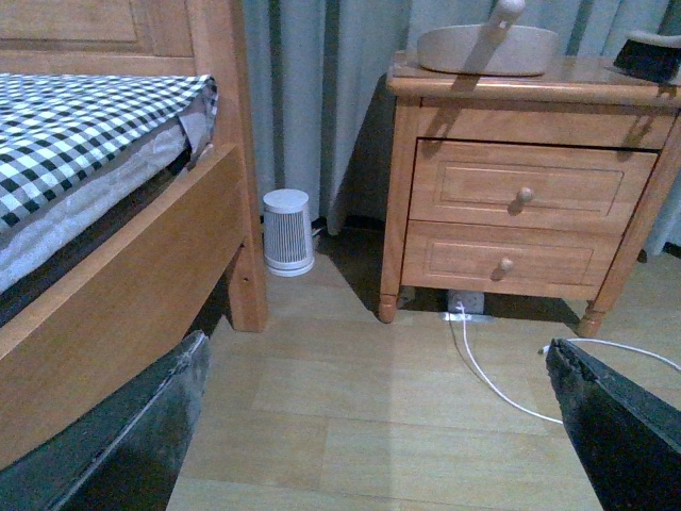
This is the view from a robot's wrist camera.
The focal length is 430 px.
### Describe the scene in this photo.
A bedroom with a pale wood floor is seen from a low viewpoint, with a wooden bed under a checkered cover on the left and a wooden chest of drawers on the right. A white cylindrical object stands on the floor between them in front of blue-grey curtains, and a white cable trails across the floor. Two dark gripper fingers show at the lower edges.

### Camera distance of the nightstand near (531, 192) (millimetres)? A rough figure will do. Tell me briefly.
708mm from the camera.

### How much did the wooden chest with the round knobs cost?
Can't tell from the photo.

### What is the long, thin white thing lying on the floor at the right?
A cable.

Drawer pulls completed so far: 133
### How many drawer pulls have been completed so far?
133 drawer pulls.

